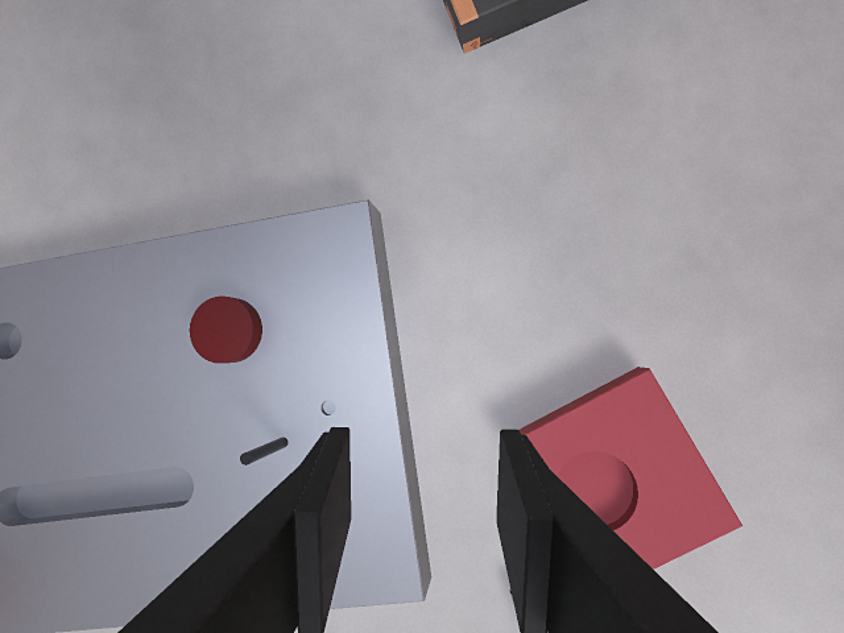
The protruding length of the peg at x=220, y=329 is 0.9 cm.
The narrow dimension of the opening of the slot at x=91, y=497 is 1.6 cm.
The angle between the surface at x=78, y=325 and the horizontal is 0°.
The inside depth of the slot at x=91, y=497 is 1.1 cm.
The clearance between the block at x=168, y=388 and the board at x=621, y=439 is 3.9 cm.
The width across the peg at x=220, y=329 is 2.6 cm.
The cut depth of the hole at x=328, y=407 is 0.3 cm.
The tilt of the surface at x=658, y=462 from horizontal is 0°.
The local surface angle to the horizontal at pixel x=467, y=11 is 2°.
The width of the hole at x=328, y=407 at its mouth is 0.6 cm.
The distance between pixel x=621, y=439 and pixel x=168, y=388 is 17.9 cm.
